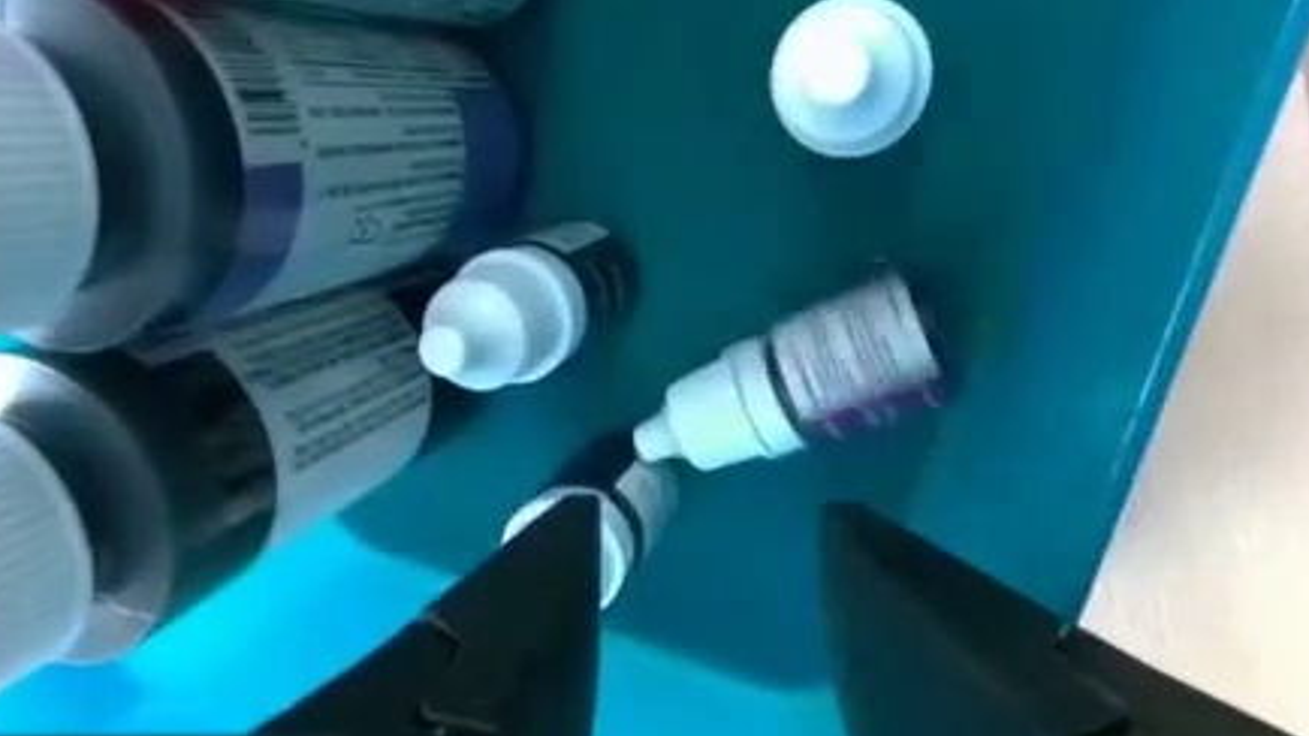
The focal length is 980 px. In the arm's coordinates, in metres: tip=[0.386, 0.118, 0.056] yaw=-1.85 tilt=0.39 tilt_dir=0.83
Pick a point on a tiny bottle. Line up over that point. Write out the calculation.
Tiny bottle: at (791, 384)
Going straight down, the gripper lands at: (806, 454)
Gap right in the picture: about 0.000 m
Gap up in the picture: about 0.014 m
Picture right, in the arm's axes = (cos(yaw), sin(yaw)) = (cos(-1.85), sin(-1.85)) = (-0.276, -0.961)
Picture up, in the arm's axes = (-sin(yaw), cos(yaw)) = (0.961, -0.276)
Move = gap right * picture right + gap up * picture up = 0.000 * (-0.276, -0.961) + 0.014 * (0.961, -0.276) = (0.013, -0.004) m
Target = tip + move = (0.386, 0.118) + (0.013, -0.004) = (0.399, 0.114) m
Distance to move = sqrt(0.013^2 + (-0.004)^2) = 0.014 m
Lined up before moving (within 0.02 m)? 0.014 < 0.02, so yes
